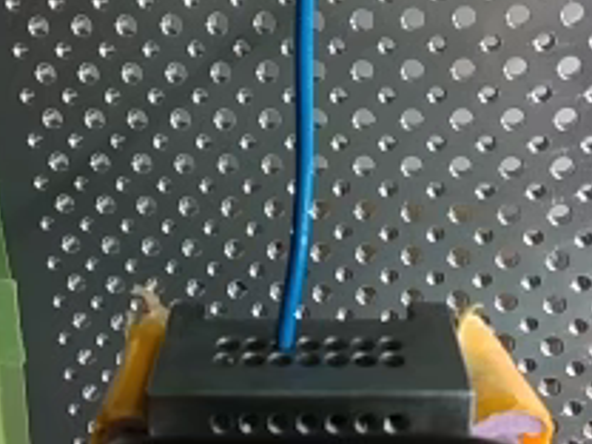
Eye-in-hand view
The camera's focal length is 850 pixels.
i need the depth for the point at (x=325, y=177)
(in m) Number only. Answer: 0.366
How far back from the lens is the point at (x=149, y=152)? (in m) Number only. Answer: 0.379
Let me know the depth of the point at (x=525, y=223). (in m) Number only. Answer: 0.356
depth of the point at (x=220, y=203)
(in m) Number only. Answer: 0.380
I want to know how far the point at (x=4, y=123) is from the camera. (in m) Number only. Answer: 0.388
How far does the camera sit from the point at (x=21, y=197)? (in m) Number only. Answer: 0.399
